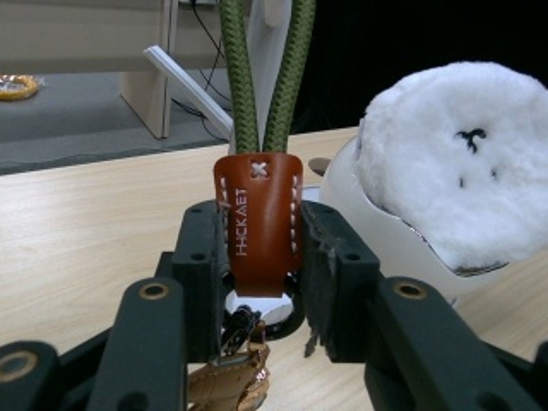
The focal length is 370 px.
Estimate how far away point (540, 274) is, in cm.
34.0
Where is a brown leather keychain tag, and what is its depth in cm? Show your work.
Position in the image: (257, 177)
Endpoints: (258, 153), (258, 295)
Apparent span = 295 - 153 = 142 px
True span ≈ 3.7 cm
Depth = focal length · true span / apparent span = 370 · 3.7 / 142 = 9.6 cm
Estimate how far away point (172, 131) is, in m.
1.71
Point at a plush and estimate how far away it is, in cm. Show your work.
Position in the image: (470, 160)
Endpoints: (445, 65), (495, 265)
Apparent span = √((495 - 445)² + (265 - 65)²) = 206 px
True span ≈ 12.5 cm
Depth = focal length · true span / apparent span = 370 · 12.5 / 206 = 22.5 cm
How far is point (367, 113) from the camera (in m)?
0.23
